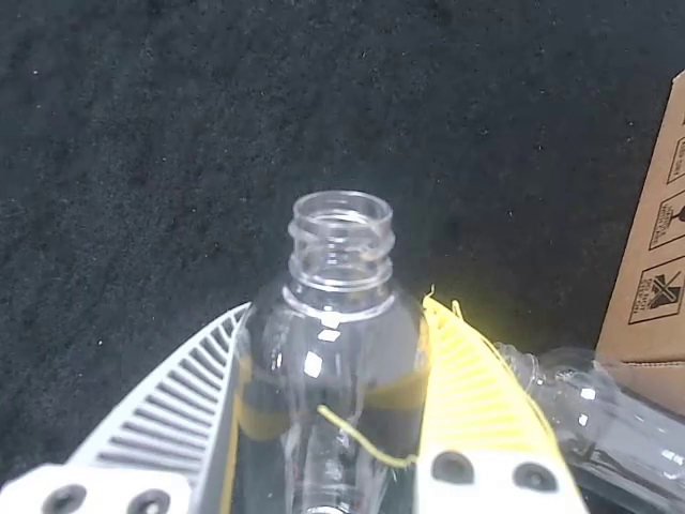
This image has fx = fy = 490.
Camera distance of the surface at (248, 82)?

20.8 centimeters

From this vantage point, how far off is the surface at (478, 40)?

23.2 centimeters

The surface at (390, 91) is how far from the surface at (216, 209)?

9.3 centimeters

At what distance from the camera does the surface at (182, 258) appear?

18.0 centimeters

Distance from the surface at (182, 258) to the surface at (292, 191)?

5.0 centimeters

